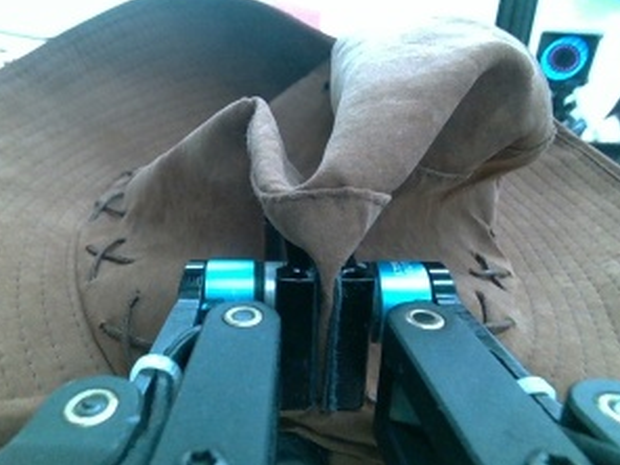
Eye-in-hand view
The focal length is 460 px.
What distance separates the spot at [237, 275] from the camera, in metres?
0.089 m
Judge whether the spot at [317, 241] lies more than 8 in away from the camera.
nope
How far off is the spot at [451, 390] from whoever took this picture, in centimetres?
6.3 cm
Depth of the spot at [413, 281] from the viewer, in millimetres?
90 mm
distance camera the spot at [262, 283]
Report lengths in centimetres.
8.8 cm
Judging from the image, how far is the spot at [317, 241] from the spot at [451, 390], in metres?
0.037 m
